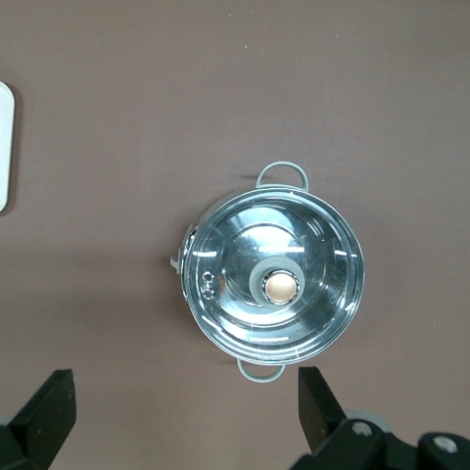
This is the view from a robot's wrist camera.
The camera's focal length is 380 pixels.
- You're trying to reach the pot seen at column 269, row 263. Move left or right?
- Right
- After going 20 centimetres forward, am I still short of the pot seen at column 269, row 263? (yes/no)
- Yes
